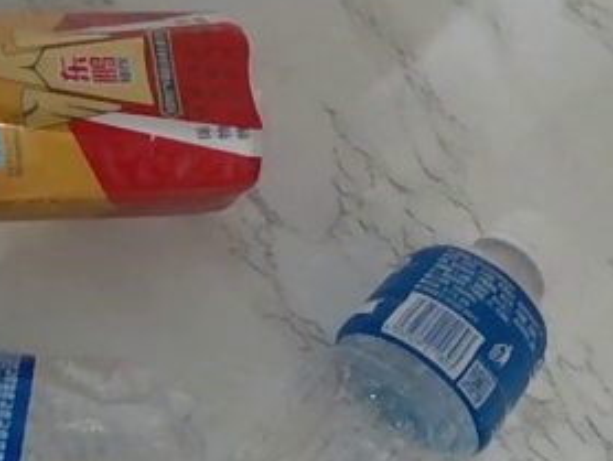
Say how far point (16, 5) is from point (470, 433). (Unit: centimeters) 20.9 centimeters.
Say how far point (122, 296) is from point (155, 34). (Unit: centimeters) 8.8 centimeters.
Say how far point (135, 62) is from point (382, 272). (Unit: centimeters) 13.1 centimeters.
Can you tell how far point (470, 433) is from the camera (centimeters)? 27.5 centimeters.
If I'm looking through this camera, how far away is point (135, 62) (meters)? 0.258 meters.
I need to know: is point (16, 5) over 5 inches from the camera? Yes.
